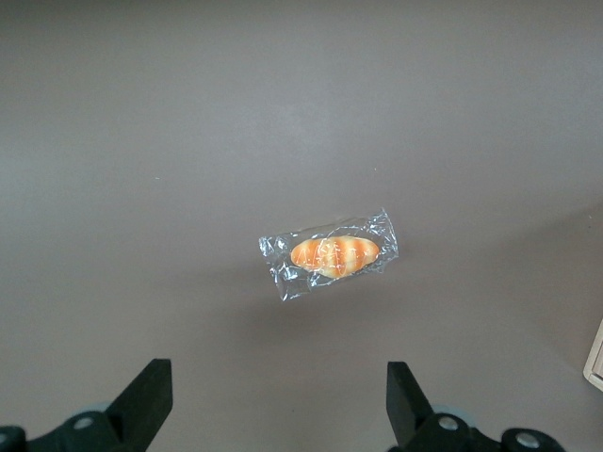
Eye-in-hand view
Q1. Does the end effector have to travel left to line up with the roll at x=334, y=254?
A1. no

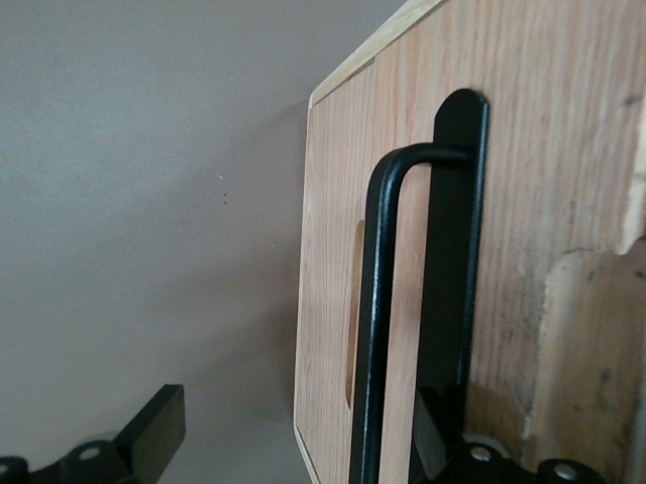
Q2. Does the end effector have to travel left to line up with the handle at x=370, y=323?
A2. no

